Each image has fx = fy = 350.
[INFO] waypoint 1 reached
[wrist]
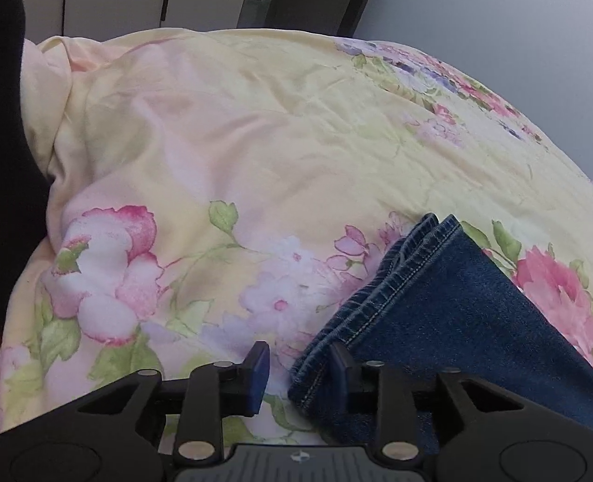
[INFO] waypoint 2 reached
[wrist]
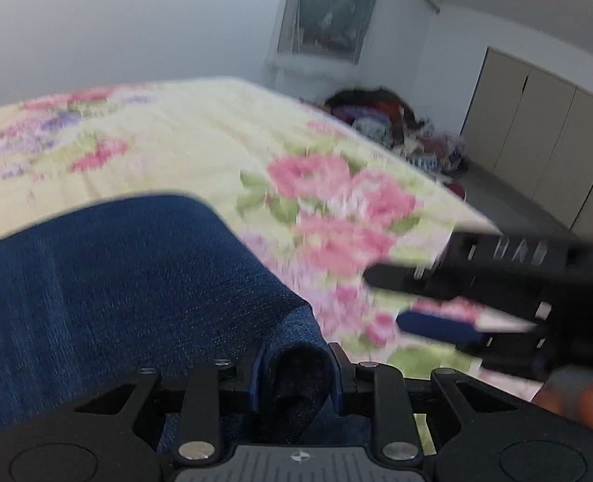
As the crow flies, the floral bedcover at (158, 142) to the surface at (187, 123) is 10.2 centimeters.
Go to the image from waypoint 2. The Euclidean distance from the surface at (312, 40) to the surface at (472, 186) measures 167.1 centimeters.
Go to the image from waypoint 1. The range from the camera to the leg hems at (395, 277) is 19.0 centimeters.
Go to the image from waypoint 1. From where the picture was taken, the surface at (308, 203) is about 23.2 centimeters away.
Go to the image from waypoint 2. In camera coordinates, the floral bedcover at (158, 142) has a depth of 50.1 centimeters.
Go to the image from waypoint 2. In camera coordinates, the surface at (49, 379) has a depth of 14.0 centimeters.
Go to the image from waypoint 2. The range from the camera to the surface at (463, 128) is 282.0 centimeters.
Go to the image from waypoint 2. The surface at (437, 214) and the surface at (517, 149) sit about 267.6 centimeters from each other.
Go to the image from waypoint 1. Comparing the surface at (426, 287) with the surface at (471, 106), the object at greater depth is the surface at (471, 106).
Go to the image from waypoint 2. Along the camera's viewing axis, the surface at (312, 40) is 233.5 centimeters out.
